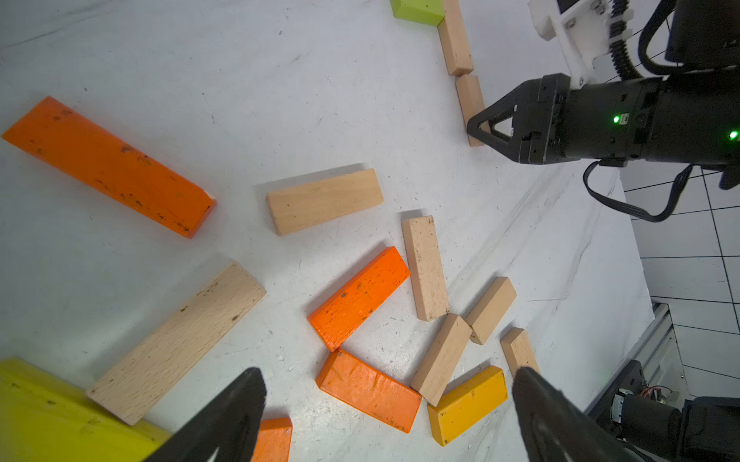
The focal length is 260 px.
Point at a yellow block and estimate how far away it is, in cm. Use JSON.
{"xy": [471, 401], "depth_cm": 24.7}
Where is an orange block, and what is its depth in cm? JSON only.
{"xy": [145, 193], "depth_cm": 15.0}
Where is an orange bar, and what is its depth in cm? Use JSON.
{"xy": [348, 379], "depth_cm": 19.4}
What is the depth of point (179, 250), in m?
0.165
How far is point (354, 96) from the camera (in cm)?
23.9
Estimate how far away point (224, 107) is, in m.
0.186
